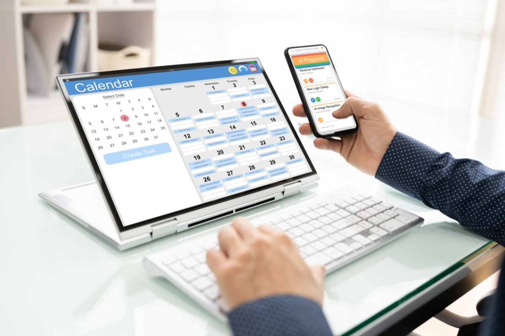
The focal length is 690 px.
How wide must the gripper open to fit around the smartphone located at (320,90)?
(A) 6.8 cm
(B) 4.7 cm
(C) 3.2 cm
A

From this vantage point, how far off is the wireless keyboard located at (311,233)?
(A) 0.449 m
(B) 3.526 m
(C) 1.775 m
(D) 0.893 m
D

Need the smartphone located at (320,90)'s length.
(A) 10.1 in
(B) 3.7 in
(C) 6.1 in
C

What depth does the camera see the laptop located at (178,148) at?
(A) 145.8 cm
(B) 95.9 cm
B

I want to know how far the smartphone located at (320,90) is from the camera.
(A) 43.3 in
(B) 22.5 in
A

